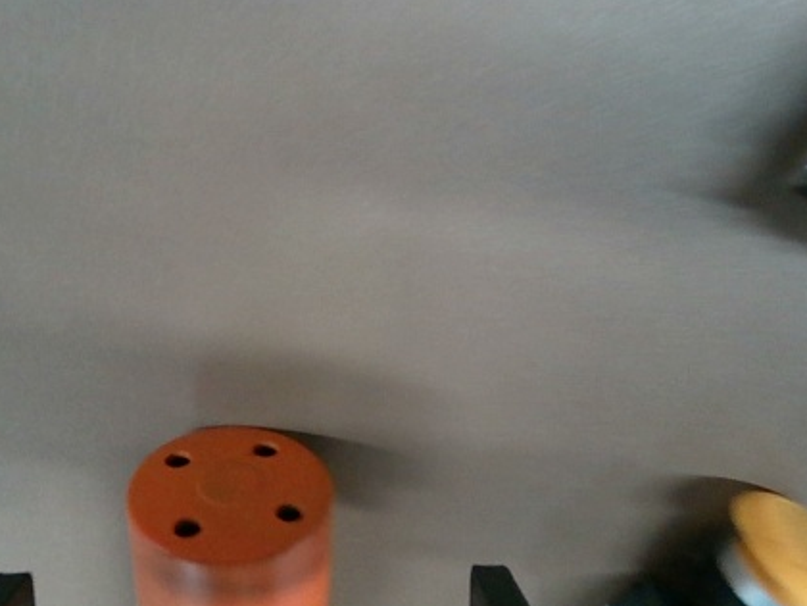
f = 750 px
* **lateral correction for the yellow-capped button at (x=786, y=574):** Right.
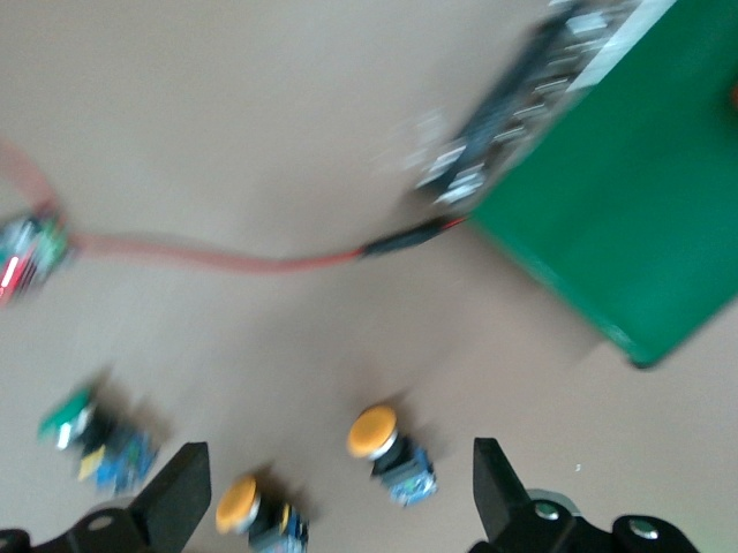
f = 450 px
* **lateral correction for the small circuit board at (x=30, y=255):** Left.
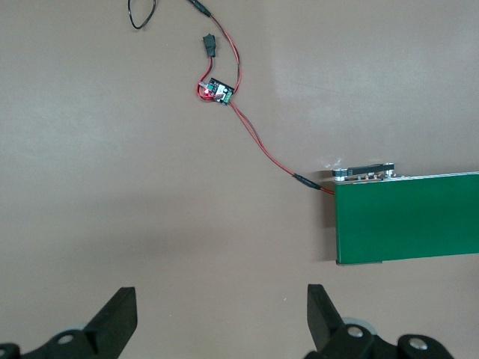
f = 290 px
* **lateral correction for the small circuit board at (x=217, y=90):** Left.
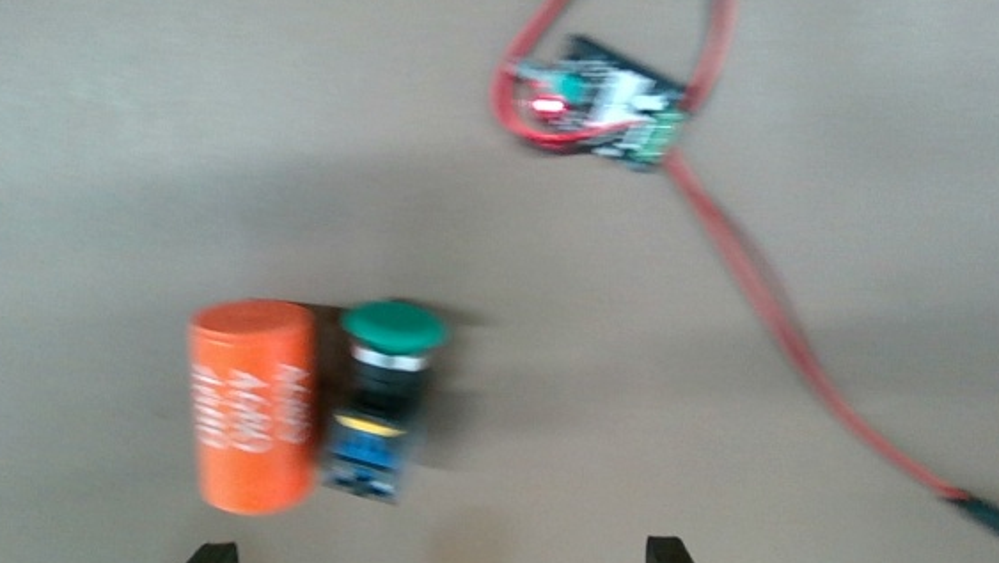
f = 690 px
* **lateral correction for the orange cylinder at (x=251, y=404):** Left.
